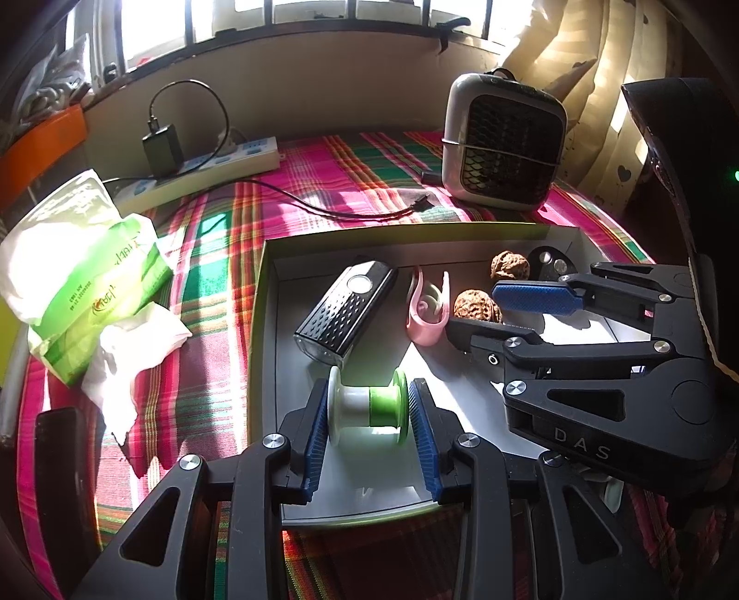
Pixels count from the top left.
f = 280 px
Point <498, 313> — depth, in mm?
I'd say 145 millimeters.
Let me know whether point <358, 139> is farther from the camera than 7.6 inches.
yes
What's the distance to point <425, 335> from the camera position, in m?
Point <425, 335> sits about 0.146 meters away.
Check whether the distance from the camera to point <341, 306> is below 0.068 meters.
no
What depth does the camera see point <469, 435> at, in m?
The camera is 0.077 meters from point <469, 435>.
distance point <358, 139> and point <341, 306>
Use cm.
About 35.7 centimeters apart.
